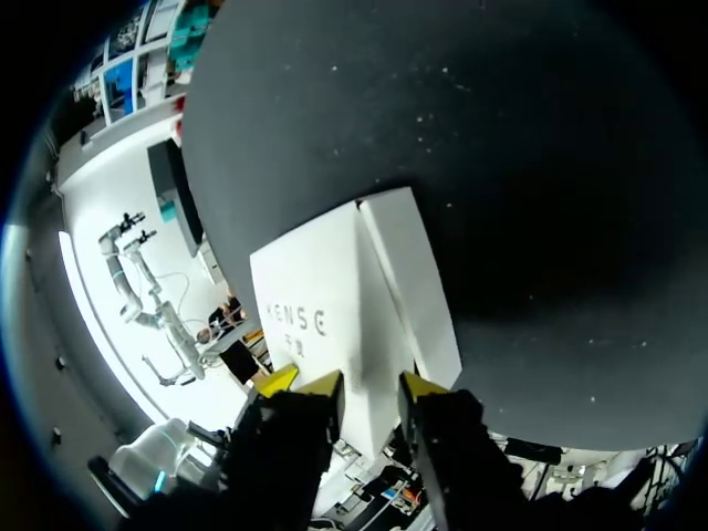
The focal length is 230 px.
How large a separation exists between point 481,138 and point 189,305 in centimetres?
333.6

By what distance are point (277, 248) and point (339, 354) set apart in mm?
100

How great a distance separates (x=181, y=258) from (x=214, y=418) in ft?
7.62

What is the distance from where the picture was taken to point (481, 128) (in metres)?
0.08

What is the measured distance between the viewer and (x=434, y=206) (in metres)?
0.12

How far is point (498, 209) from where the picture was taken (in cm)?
9.5

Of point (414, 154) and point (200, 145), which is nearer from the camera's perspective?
point (414, 154)

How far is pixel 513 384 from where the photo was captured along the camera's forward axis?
0.14 meters

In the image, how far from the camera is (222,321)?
7.209ft

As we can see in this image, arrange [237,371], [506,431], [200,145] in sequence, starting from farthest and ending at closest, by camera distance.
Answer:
[237,371] → [200,145] → [506,431]

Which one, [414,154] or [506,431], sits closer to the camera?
[414,154]

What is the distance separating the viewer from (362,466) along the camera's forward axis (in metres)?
3.84

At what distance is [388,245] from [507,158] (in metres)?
0.07

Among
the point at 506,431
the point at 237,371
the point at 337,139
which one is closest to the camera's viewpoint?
the point at 337,139

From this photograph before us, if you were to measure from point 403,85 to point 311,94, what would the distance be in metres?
0.08

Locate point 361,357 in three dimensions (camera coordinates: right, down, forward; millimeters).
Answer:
(-5, 39, 117)

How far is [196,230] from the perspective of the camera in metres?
0.97

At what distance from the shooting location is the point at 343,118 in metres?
0.12

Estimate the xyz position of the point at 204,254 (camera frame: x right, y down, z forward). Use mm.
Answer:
(-1938, -336, 2185)

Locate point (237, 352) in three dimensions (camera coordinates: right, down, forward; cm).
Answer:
(-119.5, 61.6, 177.4)

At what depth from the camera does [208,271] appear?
2269mm

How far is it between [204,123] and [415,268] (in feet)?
1.52

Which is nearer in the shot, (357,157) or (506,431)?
(357,157)
